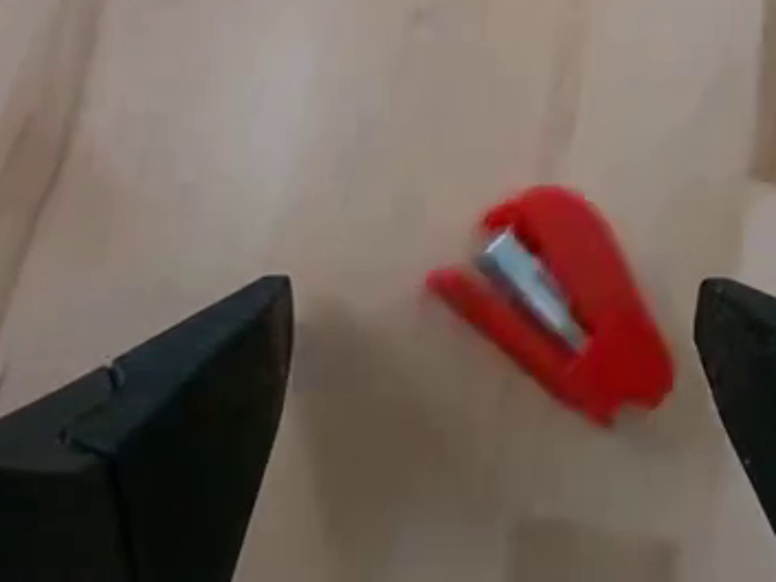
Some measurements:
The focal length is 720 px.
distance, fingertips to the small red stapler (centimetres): 1.2
